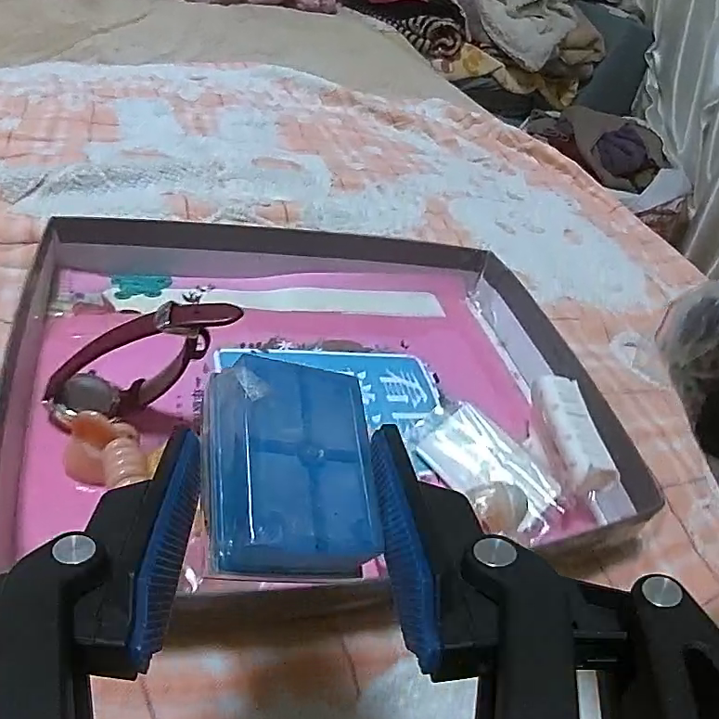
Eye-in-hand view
1. If the robot picked up the red-strapped watch and carried it to the blue box at pixel x=289, y=487, would that object end up farther from the camera or closer to it than where it started?
Closer
2. Is a gripper opening of 0.8 in too small to fit around the blue box at pixel x=289, y=487?
Yes
3. Find the red-strapped watch in the image. Is the blue box at pixel x=289, y=487 to the right or left of it?
Right
